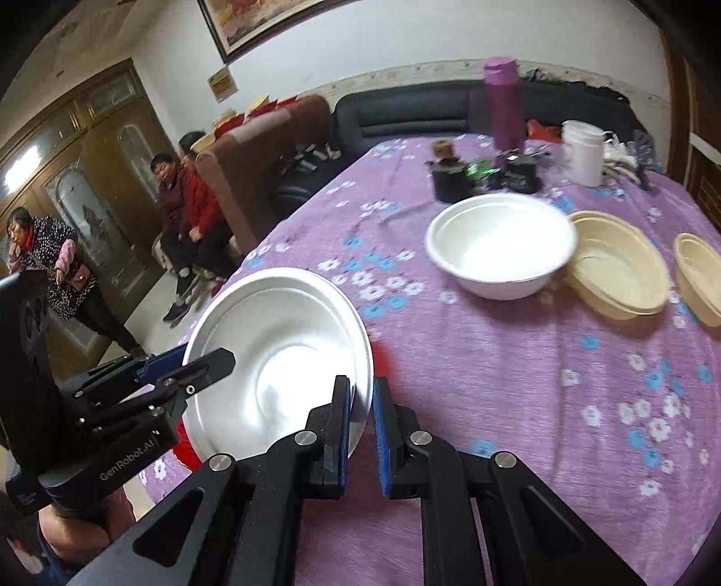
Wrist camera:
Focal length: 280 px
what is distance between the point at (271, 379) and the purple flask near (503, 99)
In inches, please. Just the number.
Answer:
20.6
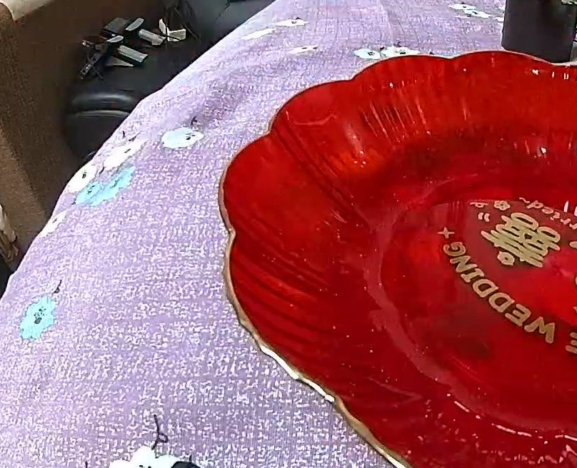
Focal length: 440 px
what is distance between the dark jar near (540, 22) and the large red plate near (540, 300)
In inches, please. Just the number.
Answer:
10.0
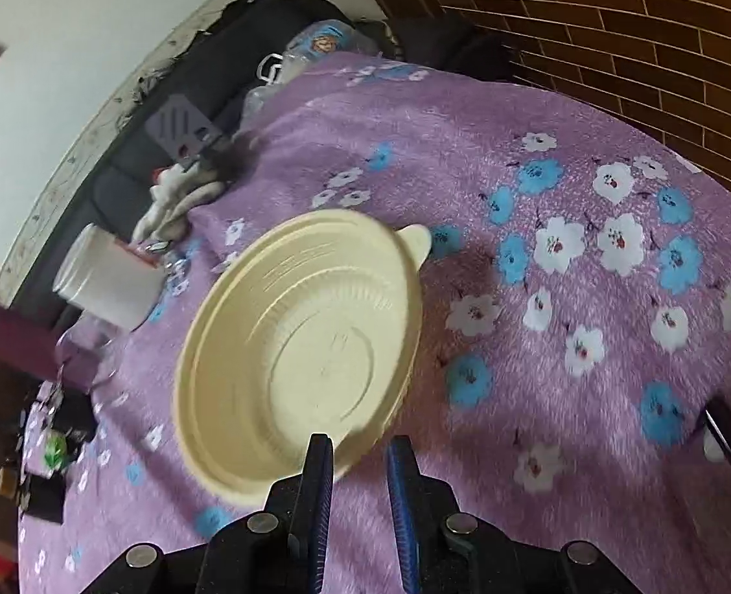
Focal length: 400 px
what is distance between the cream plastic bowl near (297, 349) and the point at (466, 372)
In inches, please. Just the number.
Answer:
3.7
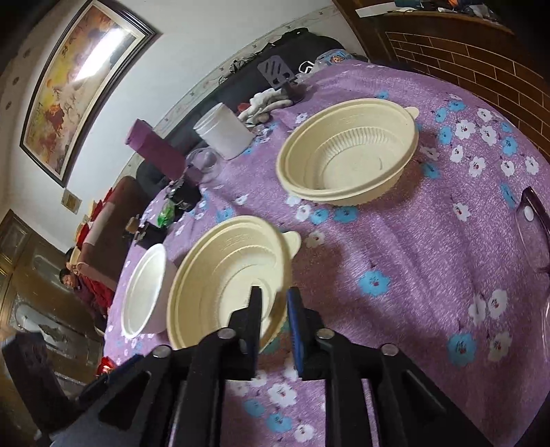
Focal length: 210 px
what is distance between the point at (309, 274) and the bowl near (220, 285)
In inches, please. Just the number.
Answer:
3.7
